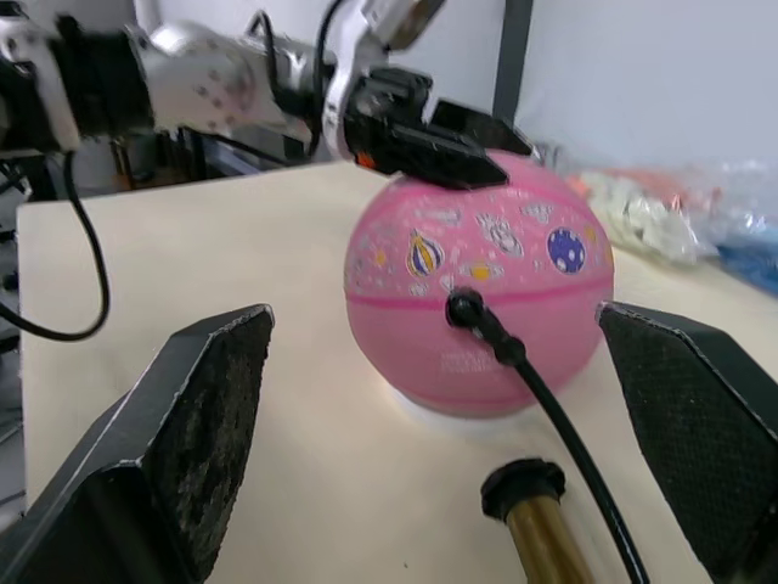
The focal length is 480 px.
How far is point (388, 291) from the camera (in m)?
0.268
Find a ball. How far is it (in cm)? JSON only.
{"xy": [523, 242], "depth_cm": 25.6}
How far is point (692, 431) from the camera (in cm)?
7.1
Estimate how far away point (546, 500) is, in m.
0.231
